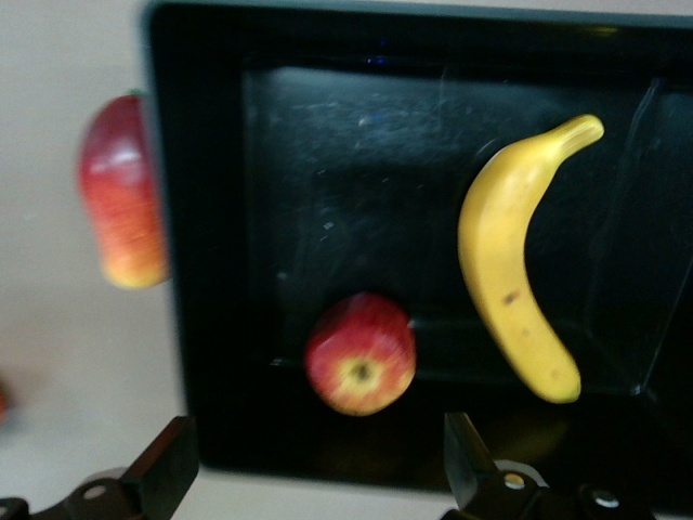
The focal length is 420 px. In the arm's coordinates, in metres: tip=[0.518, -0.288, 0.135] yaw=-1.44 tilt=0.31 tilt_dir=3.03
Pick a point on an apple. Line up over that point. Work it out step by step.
Apple: at (360, 360)
Going straight down, the gripper lands at: (350, 276)
Offset right in the image ≈ 0.009 m
Offset up in the image ≈ -0.027 m
Image right, in the arm's axes = (cos(yaw), sin(yaw)) = (cos(-1.44), sin(-1.44)) = (0.130, -0.991)
Image up, in the arm's axes = (-sin(yaw), cos(yaw)) = (0.991, 0.130)
Move = offset right × image right + offset up × image up = 0.009 × (0.130, -0.991) + (-0.027) × (0.991, 0.130) = (-0.026, -0.012) m
Target = tip + move = (0.518, -0.288) + (-0.026, -0.012) = (0.492, -0.300) m
Distance to move = √((-0.026)² + (-0.012)²) = 0.029 m
Lined up before the move (within 0.02 m)? 0.029 ≥ 0.02, so no
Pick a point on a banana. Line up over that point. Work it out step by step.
Banana: at (506, 192)
Going straight down, the gripper lands at: (350, 276)
Offset right in the image ≈ 0.091 m
Offset up in the image ≈ 0.067 m
Image right, in the arm's axes = (cos(yaw), sin(yaw)) = (cos(-1.44), sin(-1.44)) = (0.130, -0.991)
Image up, in the arm's axes = (-sin(yaw), cos(yaw)) = (0.991, 0.130)
Move = offset right × image right + offset up × image up = 0.091 × (0.130, -0.991) + 0.067 × (0.991, 0.130) = (0.078, -0.081) m
Target = tip + move = (0.518, -0.288) + (0.078, -0.081) = (0.596, -0.369) m
Distance to move = √(0.078² + (-0.081)²) = 0.112 m
Lined up before the move (within 0.02 m)? 0.112 ≥ 0.02, so no
